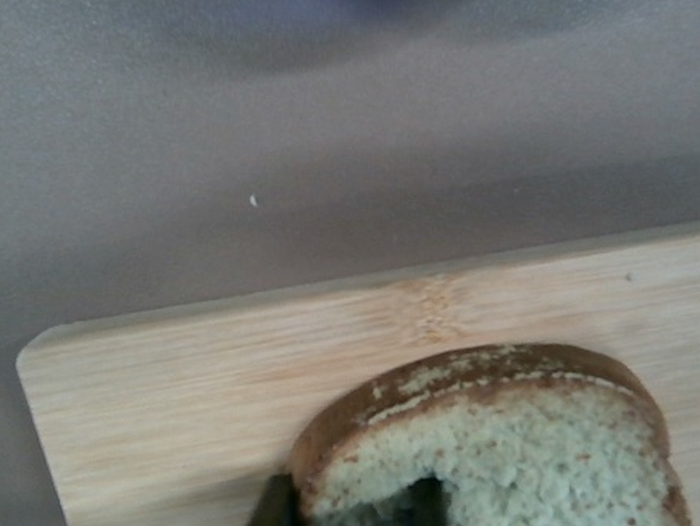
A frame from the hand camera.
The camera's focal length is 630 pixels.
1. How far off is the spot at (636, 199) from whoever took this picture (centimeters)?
16.8
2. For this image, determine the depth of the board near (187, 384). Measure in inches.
6.1
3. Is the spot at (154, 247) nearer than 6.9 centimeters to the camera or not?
no
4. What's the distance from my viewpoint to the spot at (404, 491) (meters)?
0.146
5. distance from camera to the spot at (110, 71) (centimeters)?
15.2
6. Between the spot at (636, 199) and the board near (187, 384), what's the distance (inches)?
5.1
